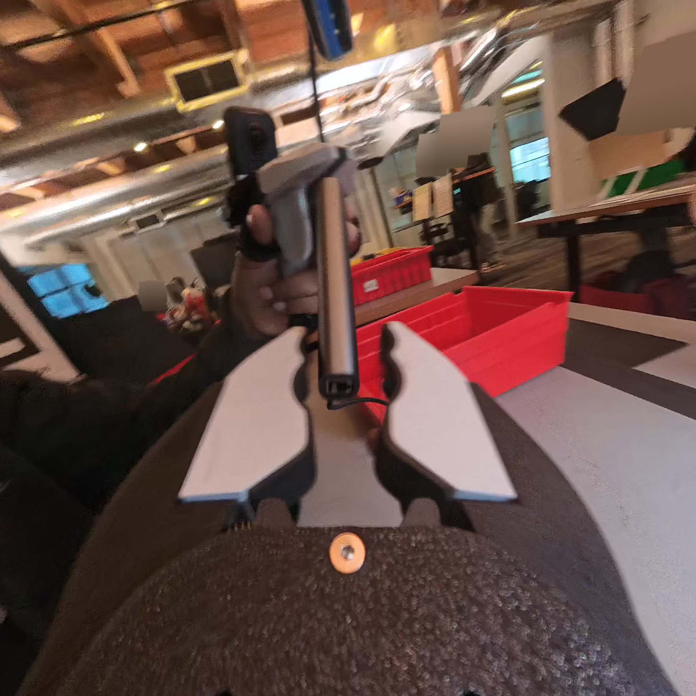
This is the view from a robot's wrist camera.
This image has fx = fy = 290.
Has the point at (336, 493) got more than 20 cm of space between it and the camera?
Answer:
yep
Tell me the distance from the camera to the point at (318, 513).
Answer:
31 cm
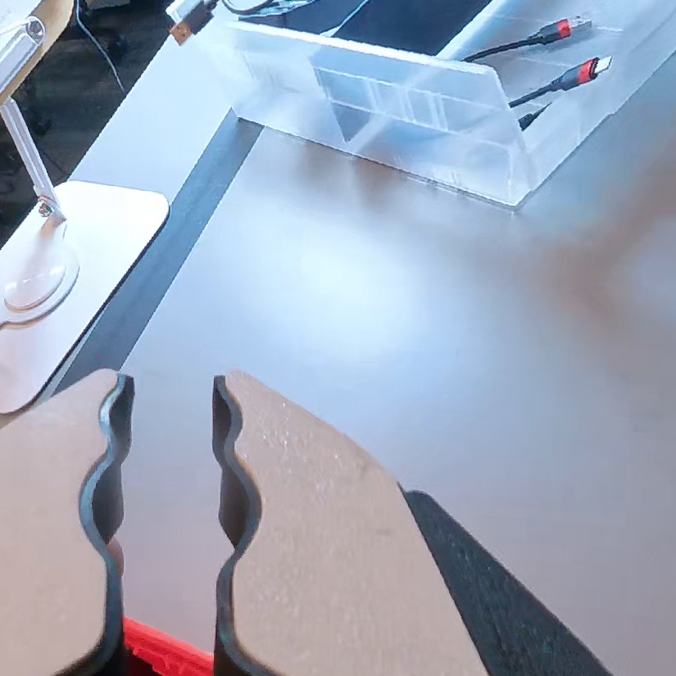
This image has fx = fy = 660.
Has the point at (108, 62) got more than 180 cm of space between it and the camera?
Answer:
yep
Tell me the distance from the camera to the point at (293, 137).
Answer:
55 cm
